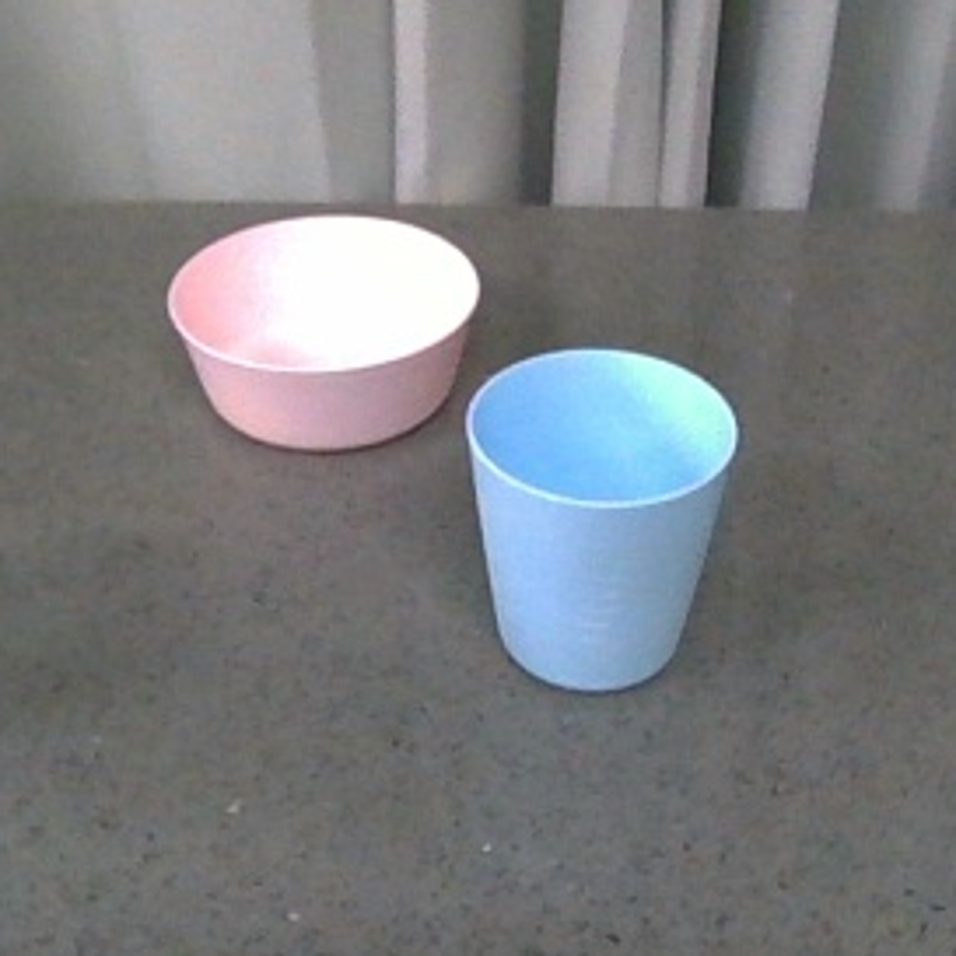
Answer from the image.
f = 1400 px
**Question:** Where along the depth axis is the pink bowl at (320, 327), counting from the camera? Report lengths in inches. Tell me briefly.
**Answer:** From where the picture was taken, the pink bowl at (320, 327) is about 23.3 in away.

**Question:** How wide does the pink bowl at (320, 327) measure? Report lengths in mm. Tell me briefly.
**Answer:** From the image, the width of the pink bowl at (320, 327) is estimated at 111 mm.

